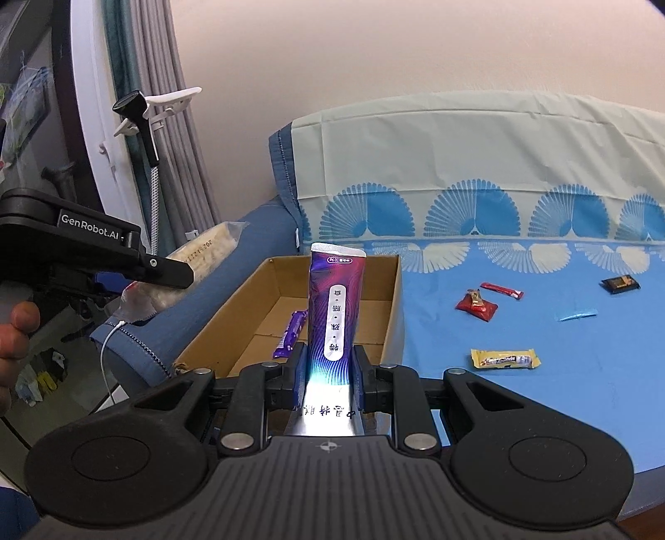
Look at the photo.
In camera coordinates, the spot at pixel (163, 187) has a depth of 0.905 m.
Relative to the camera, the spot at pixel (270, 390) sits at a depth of 0.089 m.
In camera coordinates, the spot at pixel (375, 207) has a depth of 0.833 m.
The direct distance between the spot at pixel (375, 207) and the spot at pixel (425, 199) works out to 0.139 m.
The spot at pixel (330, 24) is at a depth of 0.761 m.
